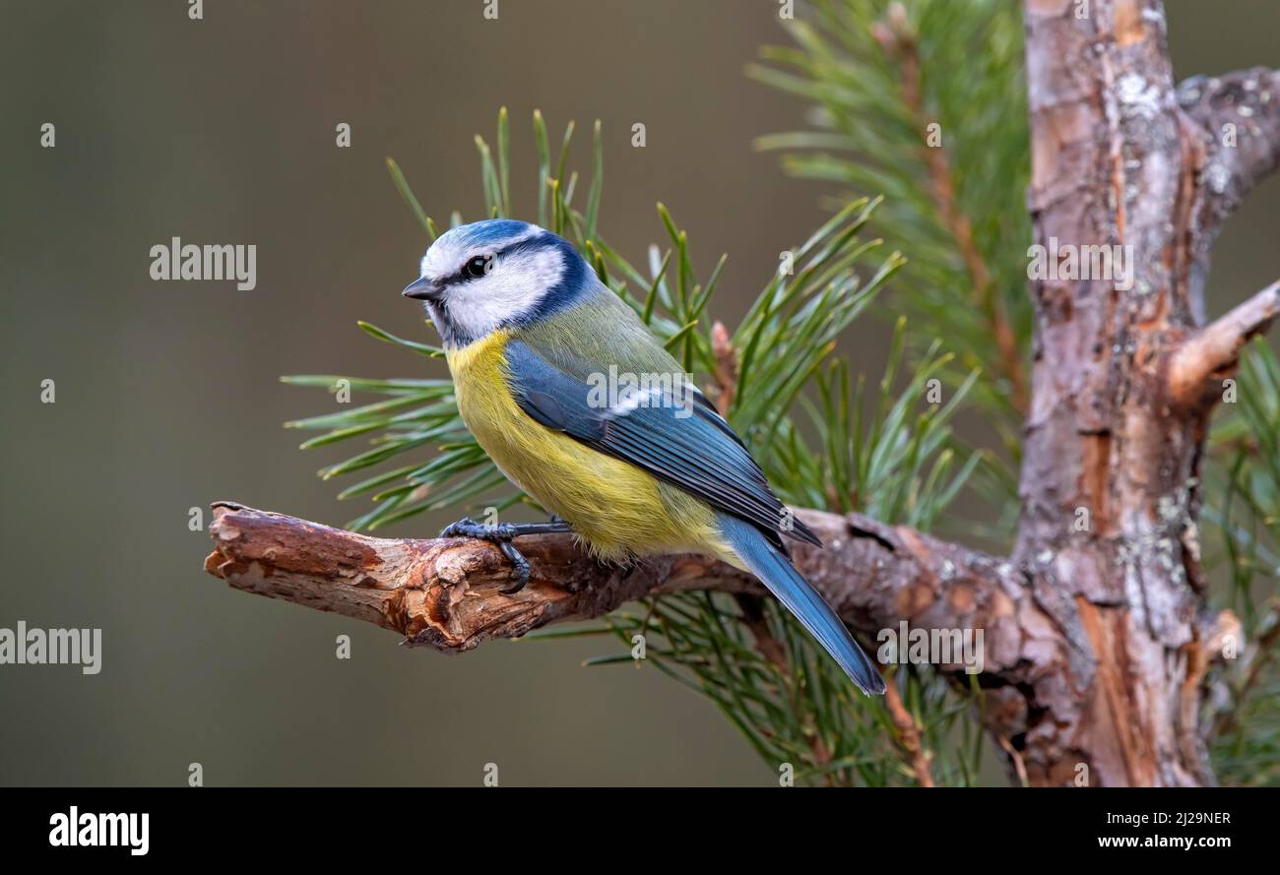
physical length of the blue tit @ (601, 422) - 4 inches
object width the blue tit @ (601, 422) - 2 inches
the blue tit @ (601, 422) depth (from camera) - 13 inches
